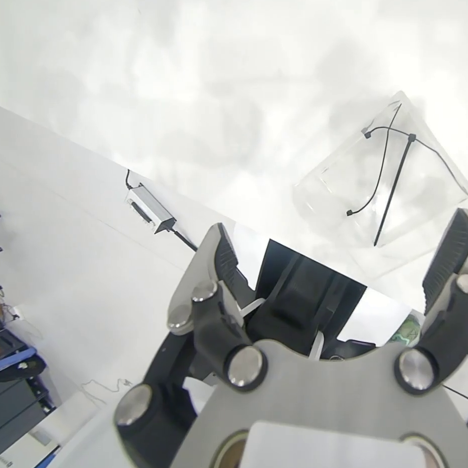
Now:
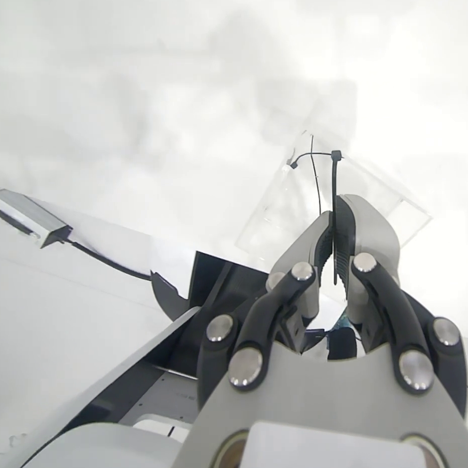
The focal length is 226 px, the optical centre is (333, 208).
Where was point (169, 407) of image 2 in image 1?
hidden
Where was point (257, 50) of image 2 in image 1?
[352, 70]
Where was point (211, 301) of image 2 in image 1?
[275, 295]
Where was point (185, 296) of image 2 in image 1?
[253, 288]
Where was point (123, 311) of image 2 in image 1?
hidden
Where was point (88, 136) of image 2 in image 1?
[215, 145]
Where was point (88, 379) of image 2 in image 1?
hidden
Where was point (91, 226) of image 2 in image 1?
[191, 220]
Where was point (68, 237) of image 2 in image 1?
[173, 227]
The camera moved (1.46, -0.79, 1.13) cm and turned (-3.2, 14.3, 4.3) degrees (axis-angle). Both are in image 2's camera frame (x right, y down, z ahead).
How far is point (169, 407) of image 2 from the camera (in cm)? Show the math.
Match in image 1: hidden, so can't triangulate
Depth by eye: about 42.7 cm
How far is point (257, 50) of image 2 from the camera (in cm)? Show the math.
Match in image 1: (352, 70)
Lens distortion: small
With the camera's turn undone = (352, 70) rotated by (3.2, -14.3, -4.3) degrees = (283, 51)
Parallax in x = 283 - 257 = 26 px
Pixels from centre = 283 - 333 = -50 px
Depth = (focal length * move right - pixels from centre * move ahead) / parallax = (226 * 1.46 - (-50) * 1.13) / 26 = (329.96 - (-56.5)) / 26 = 386.46 / 26 = 14.9 cm
